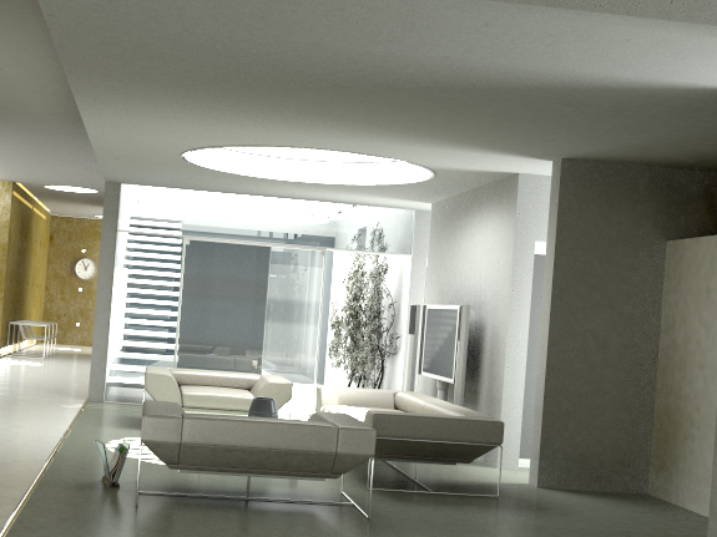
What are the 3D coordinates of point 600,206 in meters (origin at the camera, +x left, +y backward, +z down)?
(-1.98, -9.26, -0.51)

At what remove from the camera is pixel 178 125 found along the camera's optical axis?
883 cm

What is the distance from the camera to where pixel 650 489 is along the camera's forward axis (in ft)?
30.3

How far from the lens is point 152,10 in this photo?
543 centimetres

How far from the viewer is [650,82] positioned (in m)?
6.32

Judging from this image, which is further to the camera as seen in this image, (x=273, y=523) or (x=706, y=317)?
(x=706, y=317)

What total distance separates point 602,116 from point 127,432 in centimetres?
549

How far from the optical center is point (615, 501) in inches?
342

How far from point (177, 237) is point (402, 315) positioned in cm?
307

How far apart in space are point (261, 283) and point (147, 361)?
1706mm

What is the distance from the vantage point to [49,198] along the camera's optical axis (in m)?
23.3

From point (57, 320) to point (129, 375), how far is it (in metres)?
15.2

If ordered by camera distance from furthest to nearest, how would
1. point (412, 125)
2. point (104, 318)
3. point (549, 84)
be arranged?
1. point (104, 318)
2. point (412, 125)
3. point (549, 84)

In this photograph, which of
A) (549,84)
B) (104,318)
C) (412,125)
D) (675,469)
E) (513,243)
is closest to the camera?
(549,84)

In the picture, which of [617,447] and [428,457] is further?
[617,447]

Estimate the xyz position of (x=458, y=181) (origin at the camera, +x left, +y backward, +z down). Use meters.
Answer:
(-0.98, -11.12, -0.86)

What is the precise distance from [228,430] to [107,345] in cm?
695

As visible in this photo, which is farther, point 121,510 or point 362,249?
point 362,249

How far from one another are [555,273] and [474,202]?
253 cm

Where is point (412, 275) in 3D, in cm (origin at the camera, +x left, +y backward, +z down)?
(-67, -1411, 10)

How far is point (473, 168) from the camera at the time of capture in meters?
10.2

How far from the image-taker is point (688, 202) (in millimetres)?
9409

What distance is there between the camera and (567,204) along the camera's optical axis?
30.2 feet
